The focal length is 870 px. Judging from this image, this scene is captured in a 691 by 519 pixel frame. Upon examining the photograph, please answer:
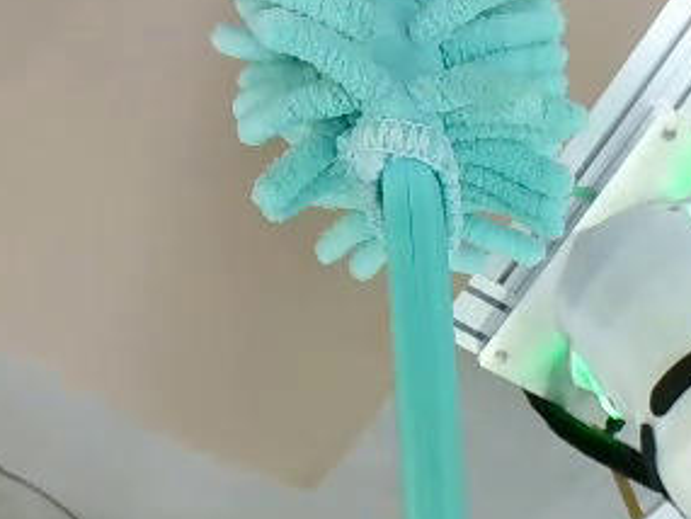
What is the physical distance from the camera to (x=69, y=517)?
5.569 feet

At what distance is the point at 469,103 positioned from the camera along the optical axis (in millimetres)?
154

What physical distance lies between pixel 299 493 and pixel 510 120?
1.60 metres

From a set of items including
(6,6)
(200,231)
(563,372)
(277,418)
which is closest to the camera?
(6,6)

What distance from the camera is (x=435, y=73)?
154 millimetres

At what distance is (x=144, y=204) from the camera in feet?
1.53

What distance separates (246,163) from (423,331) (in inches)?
13.26

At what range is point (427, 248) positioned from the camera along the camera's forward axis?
5.46 inches

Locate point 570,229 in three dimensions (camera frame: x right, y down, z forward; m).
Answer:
(0.165, -0.025, 0.634)

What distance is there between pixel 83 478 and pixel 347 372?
1.31 metres

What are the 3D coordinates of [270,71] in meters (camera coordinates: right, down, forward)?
(-0.014, -0.035, 0.162)

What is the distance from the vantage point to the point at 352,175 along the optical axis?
6.08 inches

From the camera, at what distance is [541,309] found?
654 millimetres

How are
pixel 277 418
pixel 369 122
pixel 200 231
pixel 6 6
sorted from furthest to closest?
pixel 277 418, pixel 200 231, pixel 6 6, pixel 369 122

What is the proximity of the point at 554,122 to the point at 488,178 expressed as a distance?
0.02 meters

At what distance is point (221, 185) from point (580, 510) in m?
1.48

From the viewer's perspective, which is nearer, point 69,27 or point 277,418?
point 69,27

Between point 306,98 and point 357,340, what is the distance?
0.36 meters

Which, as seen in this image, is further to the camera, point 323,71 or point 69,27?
point 69,27

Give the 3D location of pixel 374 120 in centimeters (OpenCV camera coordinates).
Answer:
(0.5, -2.4, 14.7)

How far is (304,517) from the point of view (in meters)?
1.70

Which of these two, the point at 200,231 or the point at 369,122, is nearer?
the point at 369,122

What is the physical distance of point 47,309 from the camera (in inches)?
19.37
